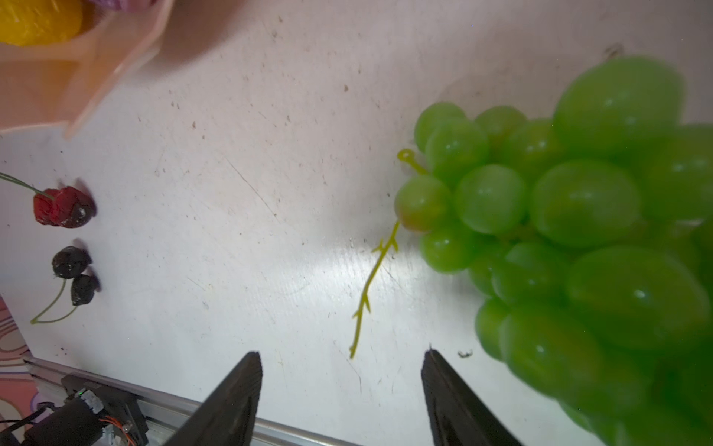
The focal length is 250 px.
**Question:** What translation of the gripper, in its own frame, lands the fingertips on the yellow fruit?
**Answer:** left 5.4 in, up 4.6 in and forward 3.6 in

